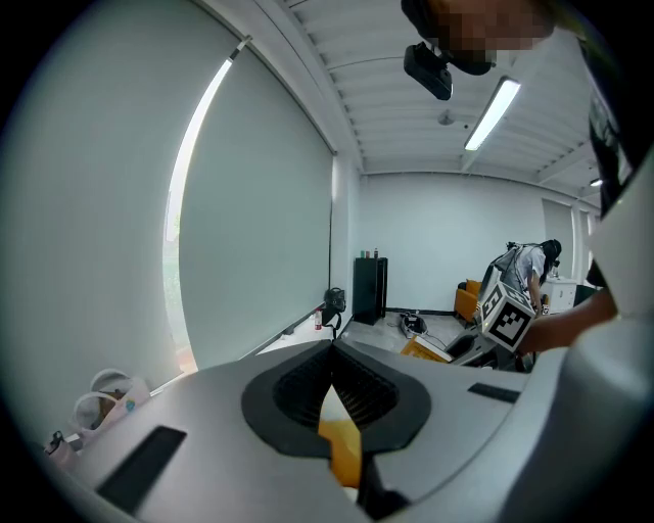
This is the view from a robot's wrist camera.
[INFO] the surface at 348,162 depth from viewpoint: 1.98 metres.
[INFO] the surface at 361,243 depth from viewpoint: 2.92 metres.
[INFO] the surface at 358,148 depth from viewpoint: 2.16 metres.
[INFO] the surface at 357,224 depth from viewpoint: 2.55 metres.
